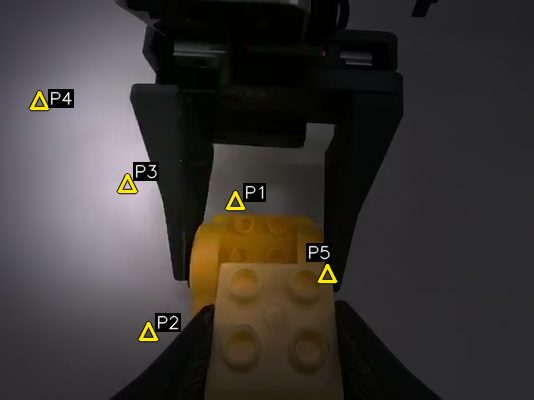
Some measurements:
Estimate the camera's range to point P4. Around 23.3 cm.
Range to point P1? Point P1 sits about 18.6 cm away.
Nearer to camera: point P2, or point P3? Point P2 is closest.
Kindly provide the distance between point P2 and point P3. The distance is about 8.8 cm.
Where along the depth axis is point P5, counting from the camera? About 9.3 cm.
